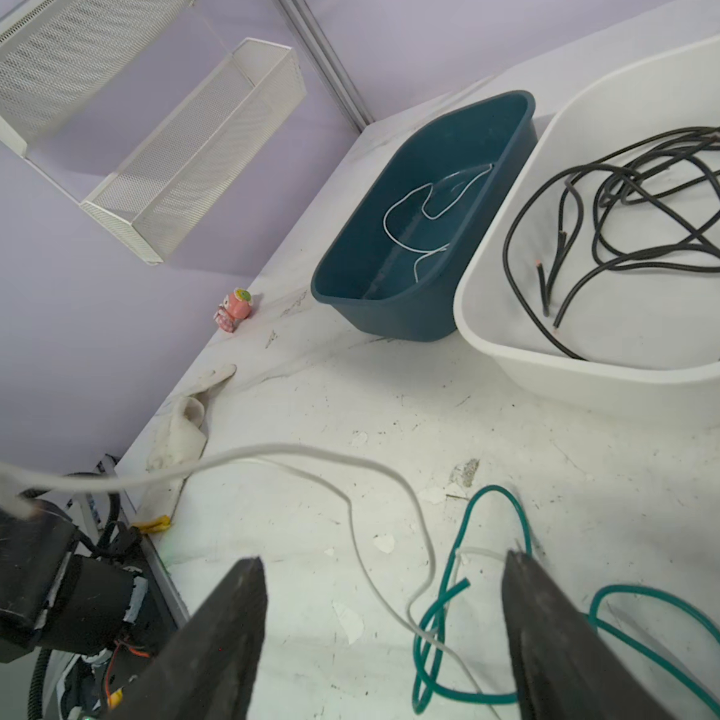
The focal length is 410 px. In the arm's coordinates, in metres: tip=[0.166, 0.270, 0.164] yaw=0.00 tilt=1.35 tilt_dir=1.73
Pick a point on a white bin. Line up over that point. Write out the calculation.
White bin: at (626, 398)
Spot straight below the gripper: (575, 689)
Error right in the picture ≈ 0.069 m
Error up in the picture ≈ 0.089 m
Picture right, in the arm's axes = (cos(yaw), sin(yaw)) = (cos(0.00), sin(0.00)) = (1.000, 0.000)
Picture up, in the arm's axes = (-sin(yaw), cos(yaw)) = (0.000, 1.000)
Move = error right · picture right + error up · picture up = 0.069 · (1.000, 0.000) + 0.089 · (0.000, 1.000) = (0.069, 0.089) m
Target = tip + move = (0.166, 0.270) + (0.069, 0.089) = (0.235, 0.359) m
Length of the move = √(0.069² + 0.089²) = 0.113 m
Lined up before the move (within 0.02 m)? 0.113 ≥ 0.02, so no
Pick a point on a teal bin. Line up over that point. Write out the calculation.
Teal bin: at (390, 315)
Spot straight below the gripper: (575, 689)
Error right in the picture ≈ -0.048 m
Error up in the picture ≈ 0.213 m
Picture right, in the arm's axes = (cos(yaw), sin(yaw)) = (cos(0.00), sin(0.00)) = (1.000, 0.000)
Picture up, in the arm's axes = (-sin(yaw), cos(yaw)) = (0.000, 1.000)
Move = error right · picture right + error up · picture up = -0.048 · (1.000, 0.000) + 0.213 · (0.000, 1.000) = (-0.048, 0.213) m
Target = tip + move = (0.166, 0.270) + (-0.048, 0.213) = (0.118, 0.483) m
Length of the move = √((-0.048)² + 0.213²) = 0.218 m
Lined up before the move (within 0.02 m)? 0.218 ≥ 0.02, so no
